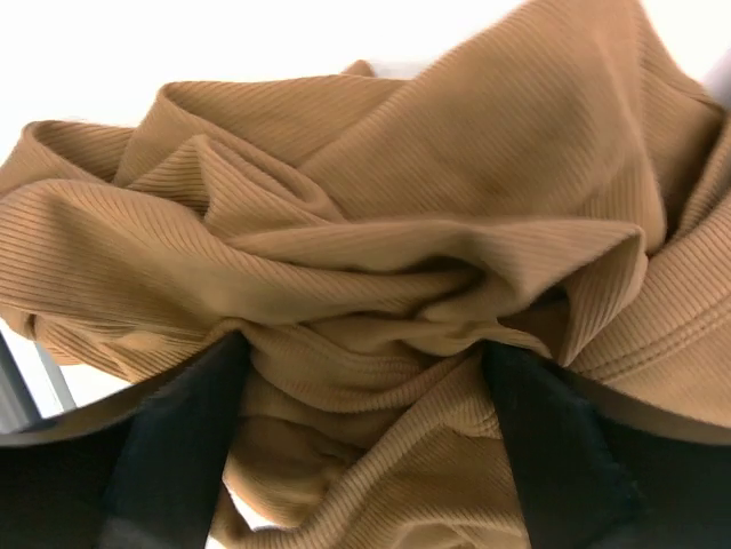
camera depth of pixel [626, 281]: 107 millimeters
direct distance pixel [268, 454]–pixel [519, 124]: 115 millimeters
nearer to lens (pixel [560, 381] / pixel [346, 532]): Pixel [560, 381]
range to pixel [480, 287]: 113 millimeters
